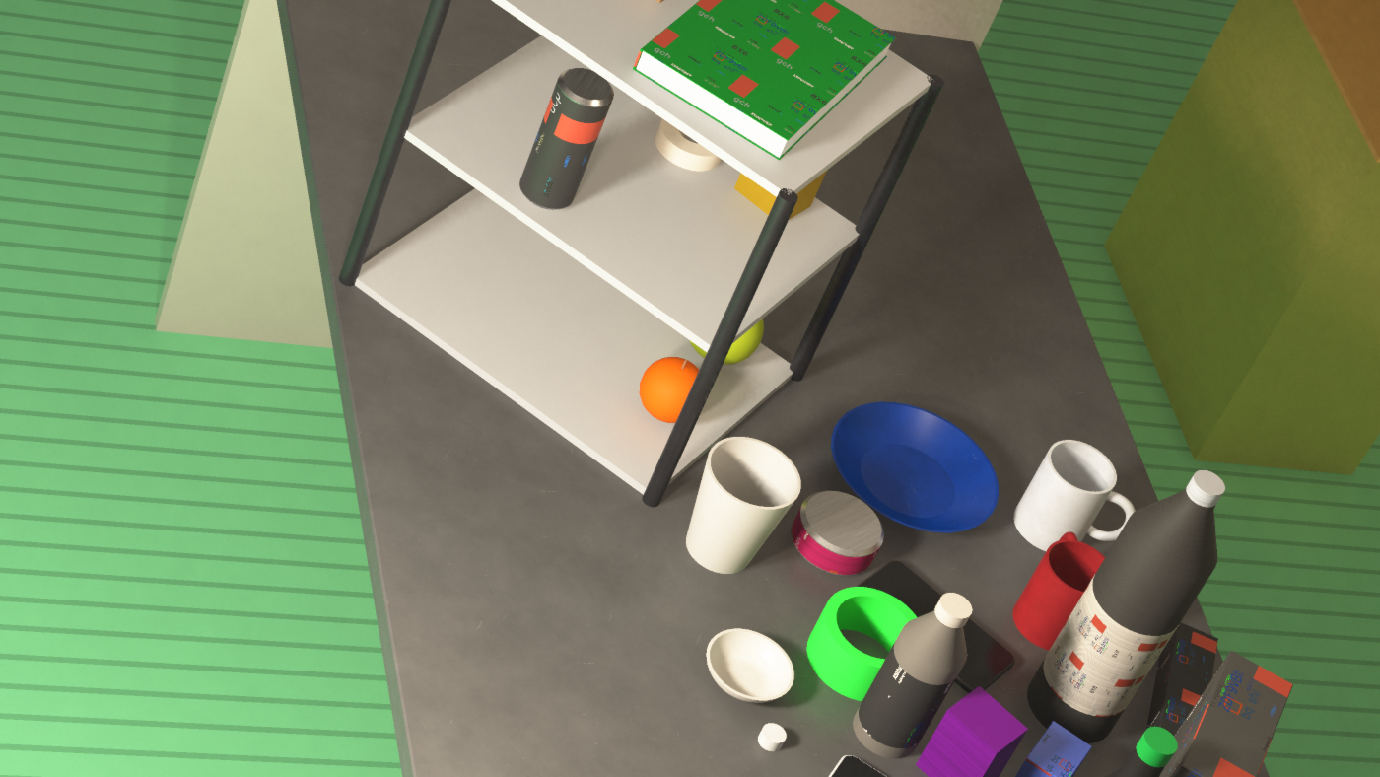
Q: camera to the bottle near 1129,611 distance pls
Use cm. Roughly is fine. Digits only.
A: 276
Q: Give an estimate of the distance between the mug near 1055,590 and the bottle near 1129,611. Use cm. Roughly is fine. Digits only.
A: 16
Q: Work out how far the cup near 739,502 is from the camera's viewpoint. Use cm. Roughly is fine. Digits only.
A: 280
